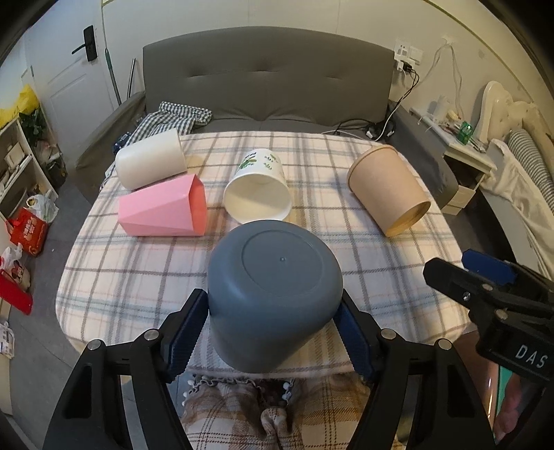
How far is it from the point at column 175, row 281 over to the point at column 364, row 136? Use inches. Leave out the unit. 36.6
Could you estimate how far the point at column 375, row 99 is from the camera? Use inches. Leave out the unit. 28.5
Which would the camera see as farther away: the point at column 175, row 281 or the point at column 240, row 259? point at column 175, row 281
